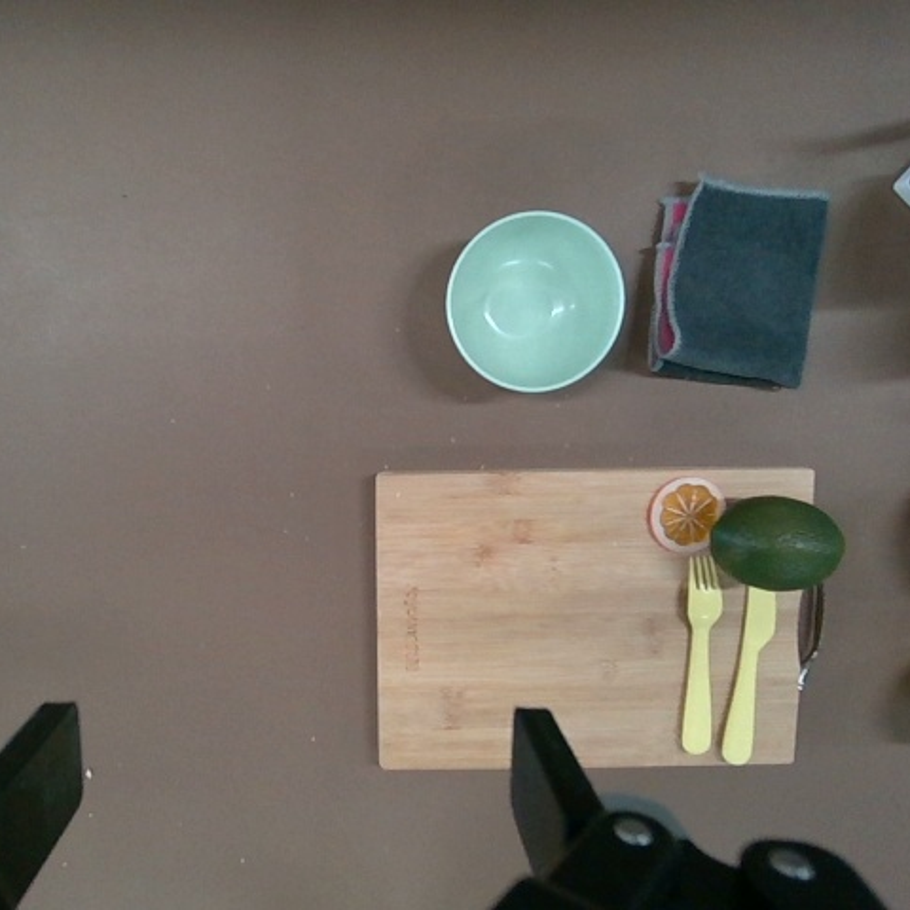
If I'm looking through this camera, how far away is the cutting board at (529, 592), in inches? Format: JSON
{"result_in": 22.0}

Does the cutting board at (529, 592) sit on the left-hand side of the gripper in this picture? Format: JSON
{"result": false}

